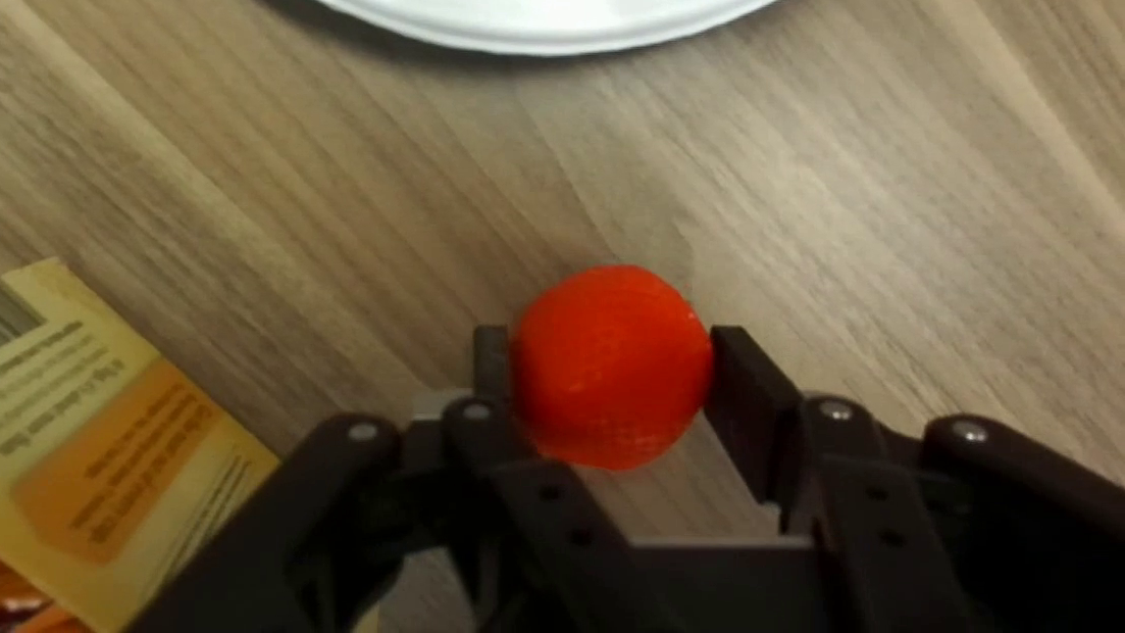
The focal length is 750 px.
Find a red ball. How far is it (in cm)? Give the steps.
Position in the image: (610, 340)
Endpoints: (606, 266), (618, 469)
Apparent size = √((618 - 606)² + (469 - 266)²) = 203 px
True size ≈ 4.3 cm
Distance = focal length × true size / apparent size = 750 × 4.3 / 203 = 15.9 cm
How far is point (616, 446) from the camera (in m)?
0.154
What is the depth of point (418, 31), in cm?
15.6
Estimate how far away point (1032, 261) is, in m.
0.190
